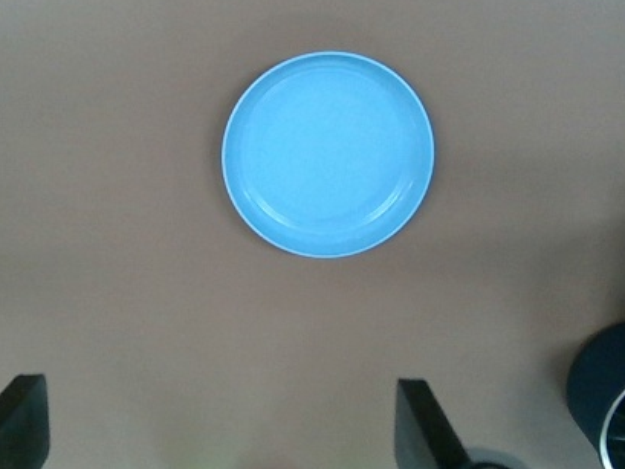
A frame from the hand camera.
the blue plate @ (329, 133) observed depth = 57.0cm.
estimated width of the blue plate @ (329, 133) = 20.1cm.
